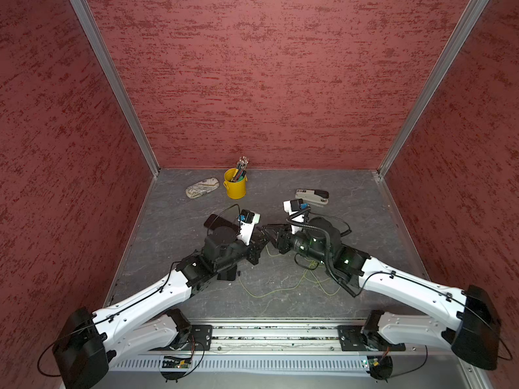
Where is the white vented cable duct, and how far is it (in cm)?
(145, 365), 71.3 cm
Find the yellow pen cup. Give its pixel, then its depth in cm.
(236, 190), 108.4 cm
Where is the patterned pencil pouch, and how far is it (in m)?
(204, 186), 1.122 m
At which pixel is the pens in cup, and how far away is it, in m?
(239, 176), 1.049 m
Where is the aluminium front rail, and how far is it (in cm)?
(259, 335), 77.3 cm
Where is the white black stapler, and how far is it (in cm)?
(313, 196), 108.9 cm
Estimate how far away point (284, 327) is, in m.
0.791
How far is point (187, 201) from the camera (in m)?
1.105
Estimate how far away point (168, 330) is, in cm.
61.4
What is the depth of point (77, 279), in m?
0.731
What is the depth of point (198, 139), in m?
1.122
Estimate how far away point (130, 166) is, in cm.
103.8
